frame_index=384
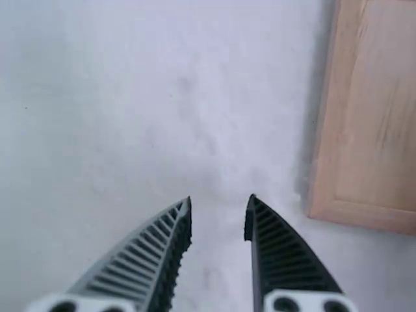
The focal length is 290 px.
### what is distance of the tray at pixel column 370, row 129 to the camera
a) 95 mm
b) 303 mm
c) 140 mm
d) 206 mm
c

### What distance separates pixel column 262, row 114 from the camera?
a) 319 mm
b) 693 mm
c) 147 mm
c

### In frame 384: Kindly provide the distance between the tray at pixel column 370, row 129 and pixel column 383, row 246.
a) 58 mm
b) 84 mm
a

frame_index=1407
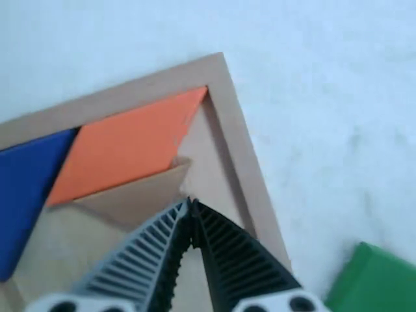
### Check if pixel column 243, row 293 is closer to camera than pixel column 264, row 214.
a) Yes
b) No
a

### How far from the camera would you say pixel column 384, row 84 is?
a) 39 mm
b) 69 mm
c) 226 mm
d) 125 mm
d

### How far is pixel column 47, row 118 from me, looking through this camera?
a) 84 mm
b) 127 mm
b

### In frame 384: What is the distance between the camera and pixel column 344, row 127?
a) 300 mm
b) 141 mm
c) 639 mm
b

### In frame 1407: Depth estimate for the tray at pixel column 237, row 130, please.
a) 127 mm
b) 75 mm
a

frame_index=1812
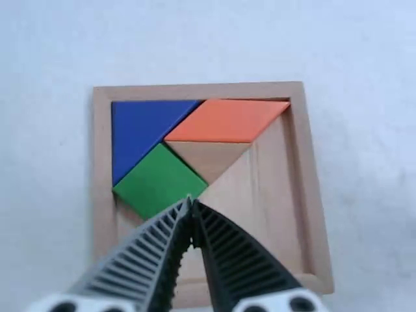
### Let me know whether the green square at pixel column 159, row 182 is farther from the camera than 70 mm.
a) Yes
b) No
a

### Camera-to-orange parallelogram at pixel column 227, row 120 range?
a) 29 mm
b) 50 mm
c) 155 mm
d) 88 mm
c

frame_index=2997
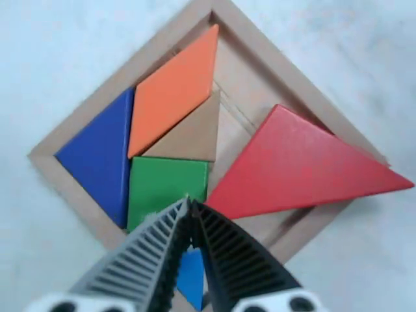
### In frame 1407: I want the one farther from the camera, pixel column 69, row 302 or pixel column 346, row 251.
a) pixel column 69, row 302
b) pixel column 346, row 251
b

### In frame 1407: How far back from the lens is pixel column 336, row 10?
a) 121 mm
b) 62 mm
a

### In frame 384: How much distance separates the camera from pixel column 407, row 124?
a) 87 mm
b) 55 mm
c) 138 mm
c

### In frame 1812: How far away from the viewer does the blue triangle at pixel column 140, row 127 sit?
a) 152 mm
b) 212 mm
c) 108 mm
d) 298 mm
a

